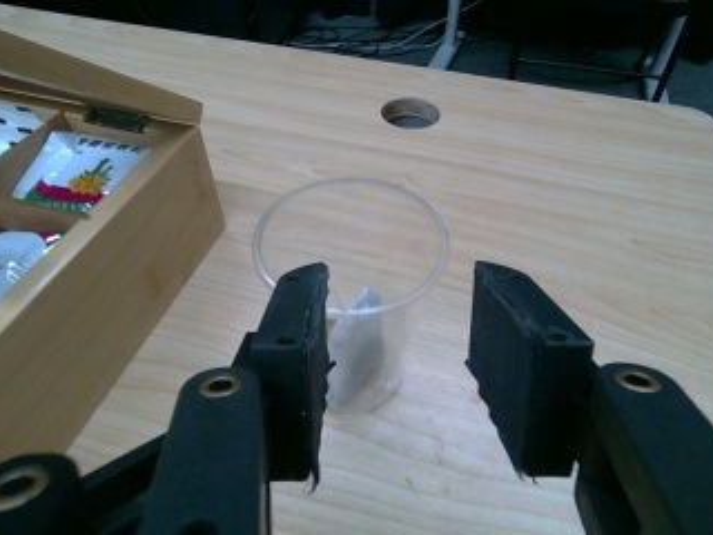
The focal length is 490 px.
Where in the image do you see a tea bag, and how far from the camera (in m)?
(362, 324), 0.161 m

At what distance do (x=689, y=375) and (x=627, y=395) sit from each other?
0.227 m

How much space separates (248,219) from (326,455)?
16.5 cm

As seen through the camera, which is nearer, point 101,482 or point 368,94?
point 101,482

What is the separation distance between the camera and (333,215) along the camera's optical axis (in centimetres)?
20.3

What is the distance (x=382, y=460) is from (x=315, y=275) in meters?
0.147

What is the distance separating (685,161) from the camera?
364 mm

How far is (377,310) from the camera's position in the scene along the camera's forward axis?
15.5 cm

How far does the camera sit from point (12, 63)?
0.570 ft

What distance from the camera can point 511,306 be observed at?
3.33 inches

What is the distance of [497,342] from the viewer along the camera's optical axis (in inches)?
3.46

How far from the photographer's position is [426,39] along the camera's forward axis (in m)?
1.990

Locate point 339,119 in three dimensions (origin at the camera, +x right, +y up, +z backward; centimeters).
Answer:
(-1.4, 12.3, -40.2)

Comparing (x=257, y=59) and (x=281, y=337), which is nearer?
(x=281, y=337)

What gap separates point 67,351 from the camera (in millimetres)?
204

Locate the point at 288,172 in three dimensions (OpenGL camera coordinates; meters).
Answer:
(-0.049, 0.069, -0.352)

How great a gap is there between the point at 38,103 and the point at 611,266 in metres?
0.349

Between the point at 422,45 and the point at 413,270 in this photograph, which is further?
the point at 422,45

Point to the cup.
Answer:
[357, 257]
